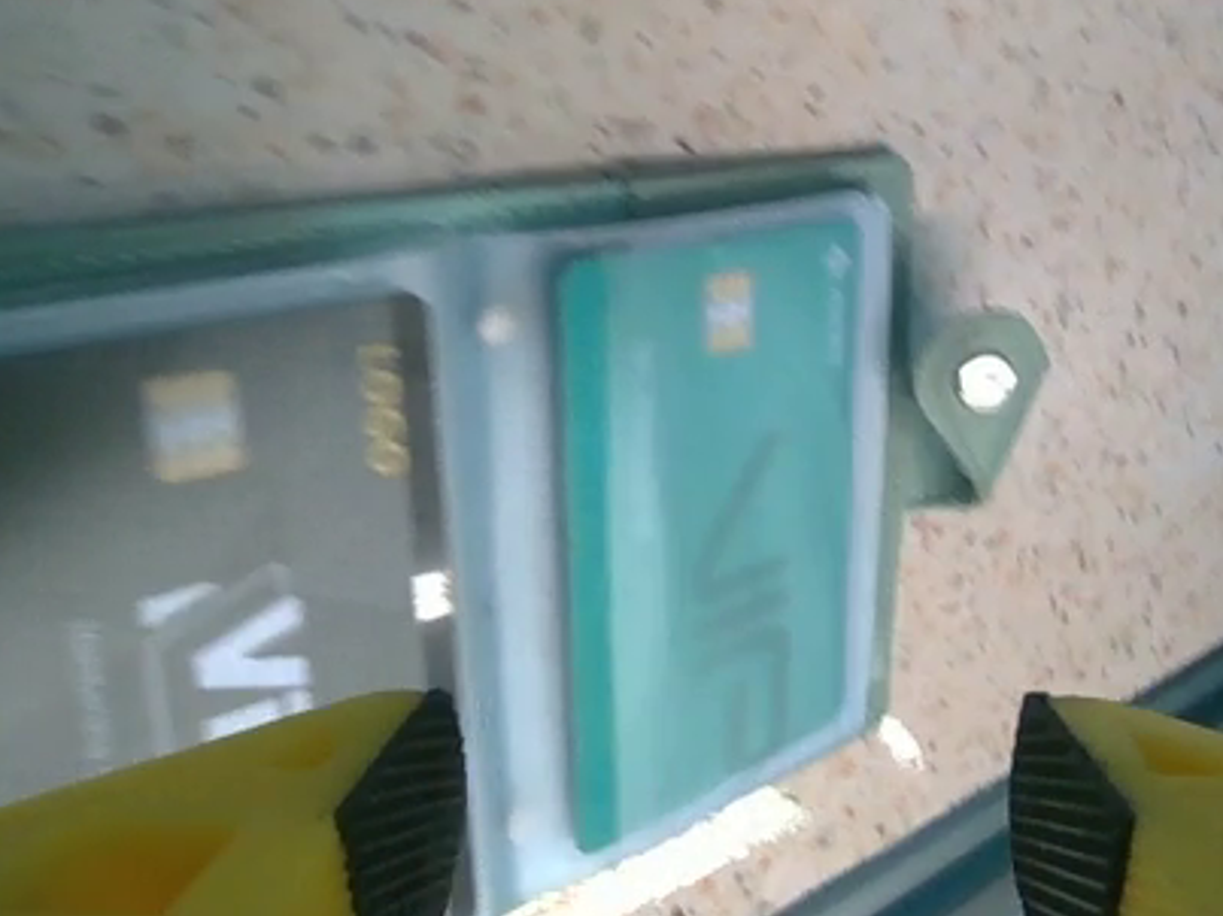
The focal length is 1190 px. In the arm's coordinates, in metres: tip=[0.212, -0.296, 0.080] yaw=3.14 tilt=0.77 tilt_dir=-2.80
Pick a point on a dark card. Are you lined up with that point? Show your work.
Dark card: at (177, 535)
Going straight down, the gripper lands at: (388, 523)
Offset right in the image ≈ -0.023 m
Offset up in the image ≈ 0.005 m
Image right, in the arm's axes = (cos(yaw), sin(yaw)) = (cos(3.14), sin(3.14)) = (-1.000, 0.002)
Image up, in the arm's axes = (-sin(yaw), cos(yaw)) = (-0.002, -1.000)
Move = offset right × image right + offset up × image up = -0.023 × (-1.000, 0.002) + 0.005 × (-0.002, -1.000) = (0.023, -0.005) m
Target = tip + move = (0.212, -0.296) + (0.023, -0.005) = (0.235, -0.301) m
Length of the move = √(0.023² + (-0.005)²) = 0.024 m
Lined up (within 0.02 m)? 0.024 ≥ 0.02, so no
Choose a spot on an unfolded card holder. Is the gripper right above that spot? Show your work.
Unfolded card holder: at (204, 277)
Going straight down, the gripper lands at: (388, 523)
Offset right in the image ≈ -0.016 m
Offset up in the image ≈ 0.031 m
Image right, in the arm's axes = (cos(yaw), sin(yaw)) = (cos(3.14), sin(3.14)) = (-1.000, 0.002)
Image up, in the arm's axes = (-sin(yaw), cos(yaw)) = (-0.002, -1.000)
Move = offset right × image right + offset up × image up = -0.016 × (-1.000, 0.002) + 0.031 × (-0.002, -1.000) = (0.016, -0.031) m
Target = tip + move = (0.212, -0.296) + (0.016, -0.031) = (0.228, -0.327) m
Length of the move = √(0.016² + (-0.031)²) = 0.035 m
Lined up (within 0.02 m)? 0.035 ≥ 0.02, so no
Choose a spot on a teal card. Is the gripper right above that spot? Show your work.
Teal card: at (720, 505)
Going straight down, the gripper lands at: (388, 523)
Offset right in the image ≈ 0.049 m
Offset up in the image ≈ -0.011 m
Image right, in the arm's axes = (cos(yaw), sin(yaw)) = (cos(3.14), sin(3.14)) = (-1.000, 0.002)
Image up, in the arm's axes = (-sin(yaw), cos(yaw)) = (-0.002, -1.000)
Move = offset right × image right + offset up × image up = 0.049 × (-1.000, 0.002) + (-0.011) × (-0.002, -1.000) = (-0.049, 0.011) m
Target = tip + move = (0.212, -0.296) + (-0.049, 0.011) = (0.163, -0.285) m
Length of the move = √((-0.049)² + 0.011²) = 0.050 m
Lined up (within 0.02 m)? 0.050 ≥ 0.02, so no
